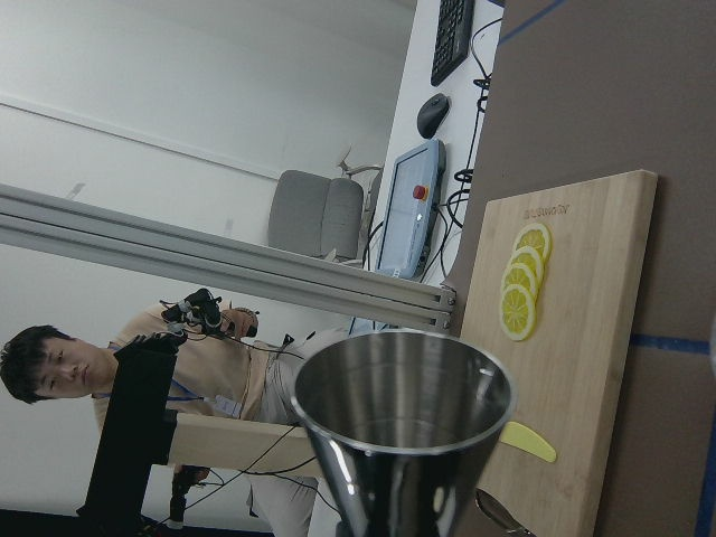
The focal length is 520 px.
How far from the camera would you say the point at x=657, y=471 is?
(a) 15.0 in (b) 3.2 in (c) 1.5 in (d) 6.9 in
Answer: (a) 15.0 in
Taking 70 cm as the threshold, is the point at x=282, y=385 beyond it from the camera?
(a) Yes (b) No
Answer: (a) Yes
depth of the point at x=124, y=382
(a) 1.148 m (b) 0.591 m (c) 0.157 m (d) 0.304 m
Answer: (a) 1.148 m
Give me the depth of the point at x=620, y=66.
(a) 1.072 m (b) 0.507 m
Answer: (b) 0.507 m
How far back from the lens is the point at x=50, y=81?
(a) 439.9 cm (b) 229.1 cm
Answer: (b) 229.1 cm
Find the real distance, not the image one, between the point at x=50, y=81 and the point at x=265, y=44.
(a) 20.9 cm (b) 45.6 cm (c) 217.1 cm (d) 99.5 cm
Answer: (d) 99.5 cm
